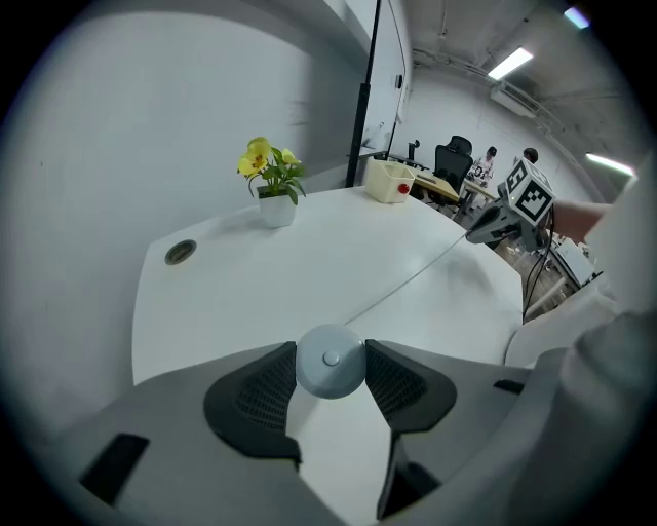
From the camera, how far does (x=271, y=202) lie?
9.73 inches

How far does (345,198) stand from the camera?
428 millimetres

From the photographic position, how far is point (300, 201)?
0.385m

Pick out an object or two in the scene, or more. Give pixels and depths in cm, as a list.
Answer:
- tape measure [330,362]: 8.8 cm

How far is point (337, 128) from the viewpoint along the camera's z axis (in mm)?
887

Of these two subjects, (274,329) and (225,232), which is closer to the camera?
(274,329)

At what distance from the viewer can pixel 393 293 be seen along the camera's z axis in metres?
0.217

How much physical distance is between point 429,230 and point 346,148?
1185mm

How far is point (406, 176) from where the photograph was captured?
0.438 meters

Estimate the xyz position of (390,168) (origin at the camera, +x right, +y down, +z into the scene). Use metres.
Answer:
(0.193, -0.298, 0.419)

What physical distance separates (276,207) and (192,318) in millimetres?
216

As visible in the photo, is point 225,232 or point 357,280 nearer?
point 357,280

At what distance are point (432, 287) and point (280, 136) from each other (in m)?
0.782

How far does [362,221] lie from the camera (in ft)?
1.144

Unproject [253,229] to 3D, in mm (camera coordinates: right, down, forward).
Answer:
(-150, -70, 286)

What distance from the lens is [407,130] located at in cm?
290.9

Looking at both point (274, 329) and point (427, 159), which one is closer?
point (274, 329)

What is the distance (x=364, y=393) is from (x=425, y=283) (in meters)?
0.195
